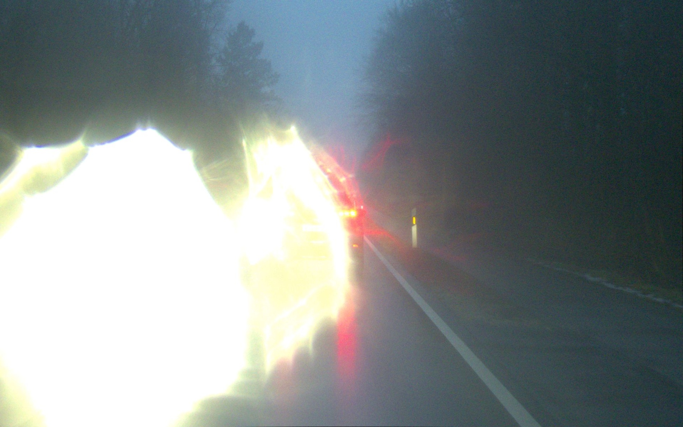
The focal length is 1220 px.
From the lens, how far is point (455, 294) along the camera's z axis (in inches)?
735

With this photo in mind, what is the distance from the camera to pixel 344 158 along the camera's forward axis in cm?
2146

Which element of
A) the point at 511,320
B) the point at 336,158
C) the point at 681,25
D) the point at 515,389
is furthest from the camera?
the point at 681,25

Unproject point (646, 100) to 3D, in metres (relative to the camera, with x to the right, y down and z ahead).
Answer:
(9.49, -3.33, 37.70)

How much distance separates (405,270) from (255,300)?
2.70m

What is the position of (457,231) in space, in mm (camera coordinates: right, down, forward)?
(3156, 583, 32484)

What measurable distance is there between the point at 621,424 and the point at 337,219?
13517 mm

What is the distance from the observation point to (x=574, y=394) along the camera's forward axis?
30.5ft

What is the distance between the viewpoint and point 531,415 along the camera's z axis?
8283mm

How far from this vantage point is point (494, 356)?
10741 millimetres

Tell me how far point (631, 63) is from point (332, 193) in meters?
16.7

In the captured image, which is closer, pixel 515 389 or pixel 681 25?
pixel 515 389

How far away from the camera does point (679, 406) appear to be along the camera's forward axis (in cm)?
889

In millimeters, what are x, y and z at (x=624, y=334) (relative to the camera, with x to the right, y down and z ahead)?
(3106, 1358, 13277)

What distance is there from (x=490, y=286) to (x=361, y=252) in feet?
9.88

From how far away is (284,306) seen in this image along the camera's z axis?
70.4 ft

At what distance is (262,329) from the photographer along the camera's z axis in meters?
21.5

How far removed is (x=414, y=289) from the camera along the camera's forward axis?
1940 cm

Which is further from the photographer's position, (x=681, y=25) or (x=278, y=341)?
(x=681, y=25)

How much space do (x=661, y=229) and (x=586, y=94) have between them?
1477cm

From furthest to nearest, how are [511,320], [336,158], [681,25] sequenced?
[681,25] → [336,158] → [511,320]

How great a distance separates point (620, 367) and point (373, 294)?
11003 mm

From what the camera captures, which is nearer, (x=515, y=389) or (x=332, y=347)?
(x=515, y=389)
